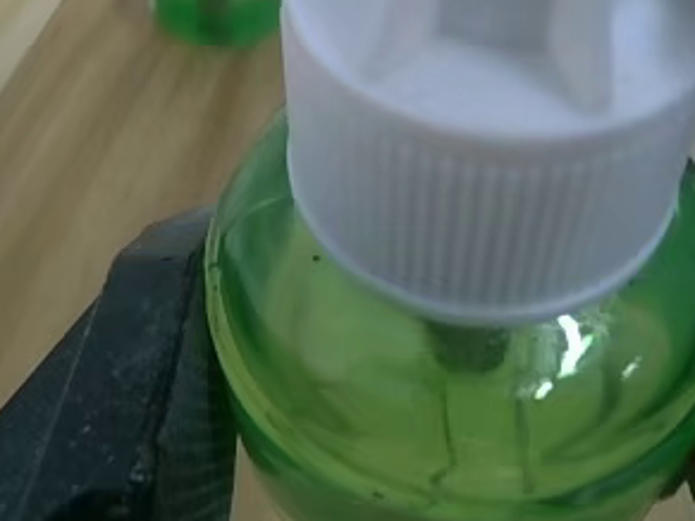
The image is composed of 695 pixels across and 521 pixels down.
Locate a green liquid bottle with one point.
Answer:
(466, 424)

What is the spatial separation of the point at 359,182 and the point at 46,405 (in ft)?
0.088

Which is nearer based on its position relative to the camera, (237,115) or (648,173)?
(648,173)

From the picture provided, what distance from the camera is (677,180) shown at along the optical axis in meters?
0.060

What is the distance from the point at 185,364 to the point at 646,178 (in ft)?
0.112

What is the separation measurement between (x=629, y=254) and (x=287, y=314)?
24mm

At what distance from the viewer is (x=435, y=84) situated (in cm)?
5.3

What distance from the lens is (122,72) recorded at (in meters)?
0.278

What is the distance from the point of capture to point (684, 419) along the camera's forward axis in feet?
0.231

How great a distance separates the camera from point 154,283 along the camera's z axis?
7.4 cm

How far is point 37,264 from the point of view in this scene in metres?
0.239

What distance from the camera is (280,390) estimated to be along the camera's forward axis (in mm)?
70

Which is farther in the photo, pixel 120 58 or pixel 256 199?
pixel 120 58

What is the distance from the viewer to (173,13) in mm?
280

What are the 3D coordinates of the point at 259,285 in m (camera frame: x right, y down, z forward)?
(-0.007, 0.002, 0.071)

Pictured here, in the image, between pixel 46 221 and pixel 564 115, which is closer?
pixel 564 115

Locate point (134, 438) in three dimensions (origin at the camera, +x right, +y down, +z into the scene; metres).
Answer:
(-0.014, 0.011, 0.062)
